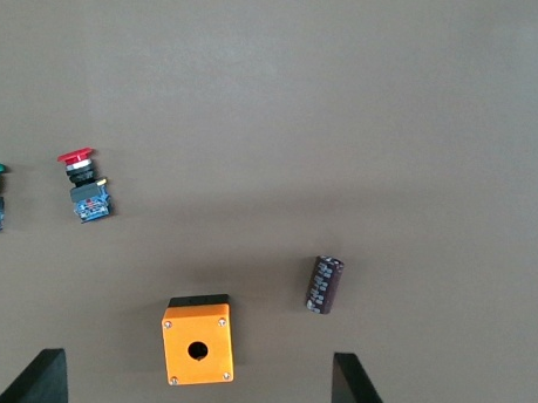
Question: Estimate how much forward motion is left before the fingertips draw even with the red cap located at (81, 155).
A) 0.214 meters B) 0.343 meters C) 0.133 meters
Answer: B

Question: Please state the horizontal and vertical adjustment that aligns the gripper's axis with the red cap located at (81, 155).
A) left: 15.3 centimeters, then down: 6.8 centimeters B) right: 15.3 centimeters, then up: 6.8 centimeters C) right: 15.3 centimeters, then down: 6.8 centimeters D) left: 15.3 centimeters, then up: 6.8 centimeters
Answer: D

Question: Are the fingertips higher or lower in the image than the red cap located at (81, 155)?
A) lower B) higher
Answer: A

